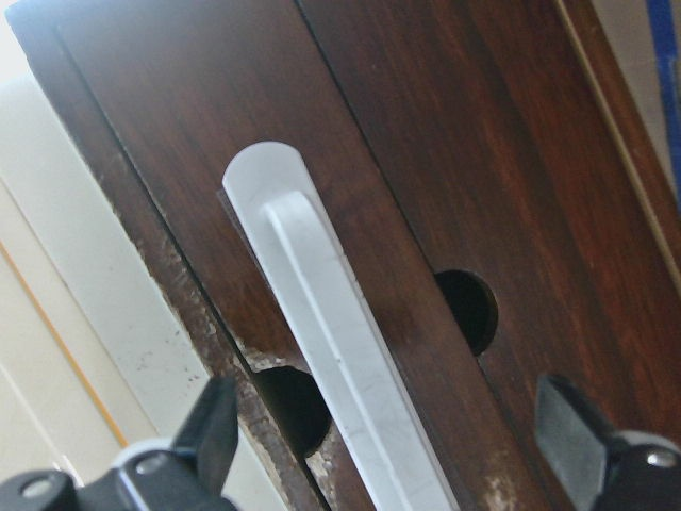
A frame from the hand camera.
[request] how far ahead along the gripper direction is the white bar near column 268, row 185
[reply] ~2.4 centimetres
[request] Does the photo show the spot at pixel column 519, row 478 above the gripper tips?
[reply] No
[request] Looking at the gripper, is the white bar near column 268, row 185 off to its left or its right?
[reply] Left
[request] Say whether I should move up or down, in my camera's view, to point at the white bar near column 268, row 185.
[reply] Up
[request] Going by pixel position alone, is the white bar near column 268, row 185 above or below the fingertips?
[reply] Above
